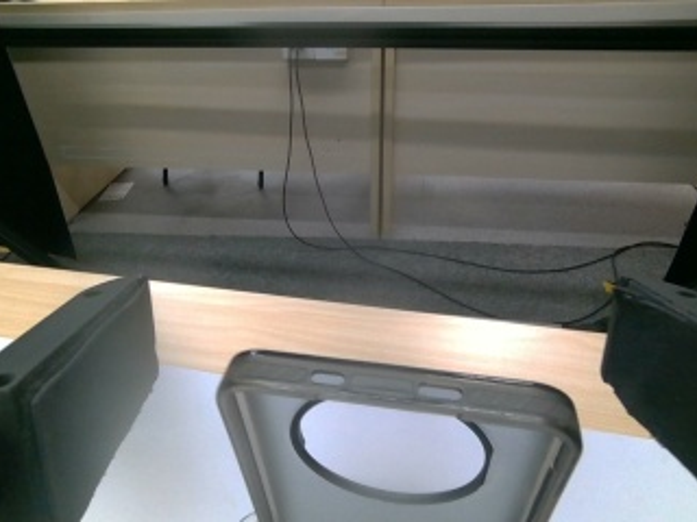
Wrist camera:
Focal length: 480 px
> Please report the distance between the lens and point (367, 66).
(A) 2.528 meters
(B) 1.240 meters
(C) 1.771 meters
(B) 1.240 meters
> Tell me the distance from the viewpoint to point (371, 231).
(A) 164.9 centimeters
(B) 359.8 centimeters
(A) 164.9 centimeters
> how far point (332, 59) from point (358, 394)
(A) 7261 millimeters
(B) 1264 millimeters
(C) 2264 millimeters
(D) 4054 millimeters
(B) 1264 millimeters
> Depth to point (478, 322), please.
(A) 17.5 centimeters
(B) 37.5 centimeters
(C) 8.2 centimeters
(B) 37.5 centimeters
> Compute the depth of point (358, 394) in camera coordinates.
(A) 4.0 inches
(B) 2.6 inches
(A) 4.0 inches
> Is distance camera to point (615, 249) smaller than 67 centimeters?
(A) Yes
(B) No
(B) No
